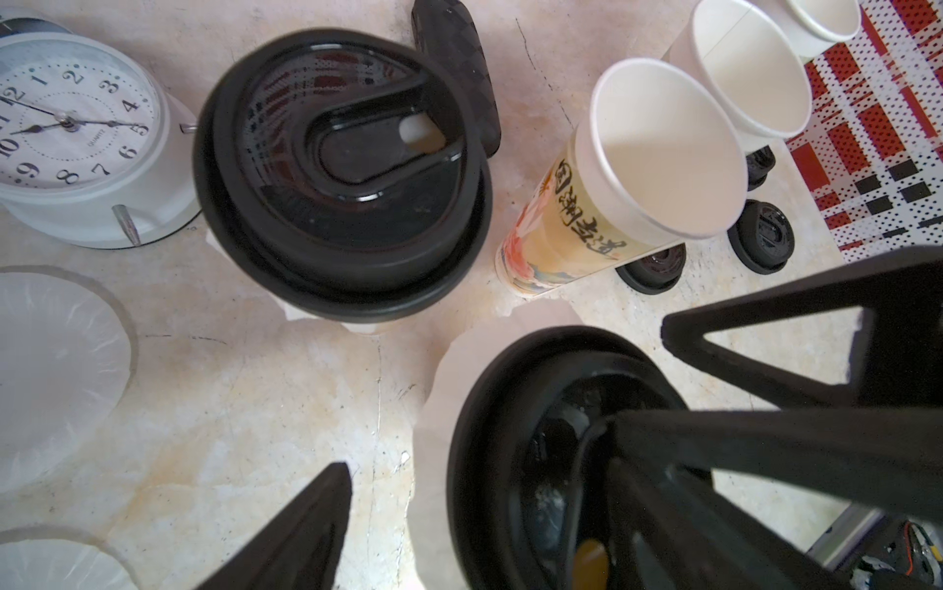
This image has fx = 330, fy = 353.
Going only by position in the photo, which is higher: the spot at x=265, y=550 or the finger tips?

the finger tips

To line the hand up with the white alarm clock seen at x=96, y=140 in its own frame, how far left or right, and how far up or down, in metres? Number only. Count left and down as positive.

[+0.229, -0.074]

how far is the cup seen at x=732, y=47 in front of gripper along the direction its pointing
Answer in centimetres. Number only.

19.2

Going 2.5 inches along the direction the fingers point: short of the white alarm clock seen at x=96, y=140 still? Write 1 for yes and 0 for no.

1

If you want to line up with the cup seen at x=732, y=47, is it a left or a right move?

right

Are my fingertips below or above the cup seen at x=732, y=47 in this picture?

below

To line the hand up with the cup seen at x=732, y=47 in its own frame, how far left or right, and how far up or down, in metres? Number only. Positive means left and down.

[-0.163, -0.122]

